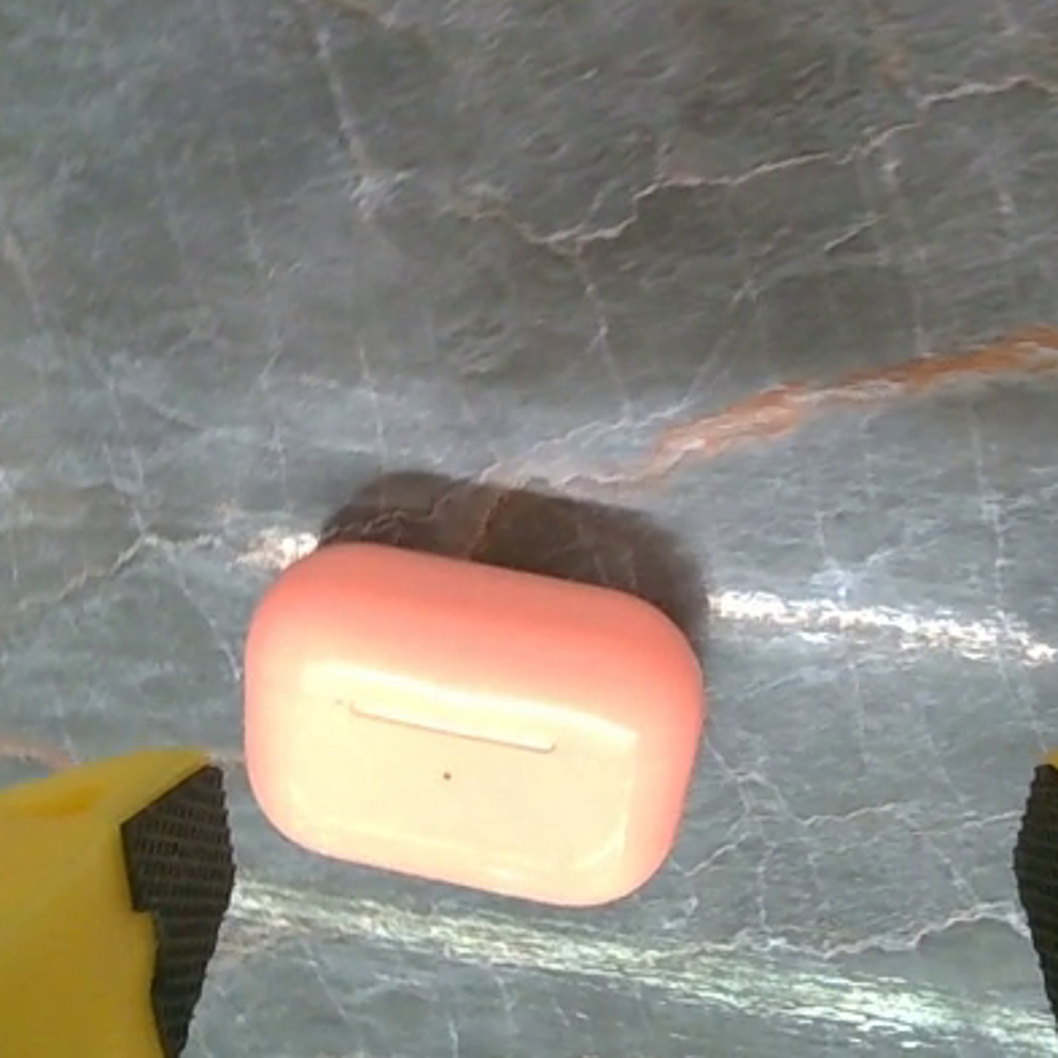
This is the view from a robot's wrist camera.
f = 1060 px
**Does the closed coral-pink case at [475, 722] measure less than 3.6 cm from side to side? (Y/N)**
N

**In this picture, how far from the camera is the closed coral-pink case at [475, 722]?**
0.128 m

